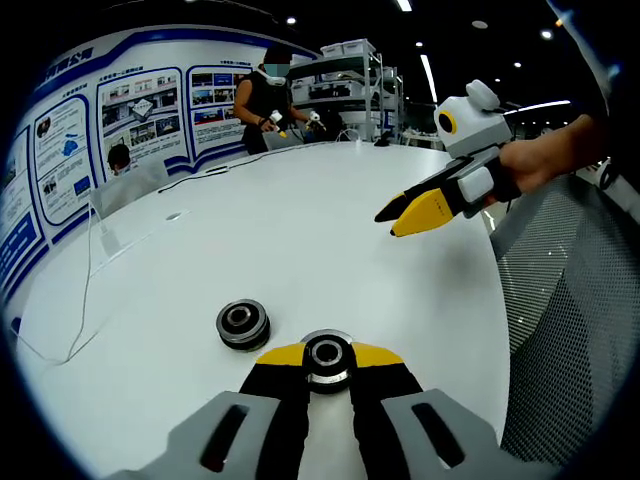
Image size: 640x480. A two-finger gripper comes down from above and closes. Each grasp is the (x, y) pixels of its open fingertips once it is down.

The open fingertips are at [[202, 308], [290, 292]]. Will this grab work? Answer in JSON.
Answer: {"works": false, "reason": "slips"}

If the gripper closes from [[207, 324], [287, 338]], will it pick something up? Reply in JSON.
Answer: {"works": true}

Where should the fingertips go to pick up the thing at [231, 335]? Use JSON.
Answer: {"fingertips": [[211, 344], [278, 311]]}

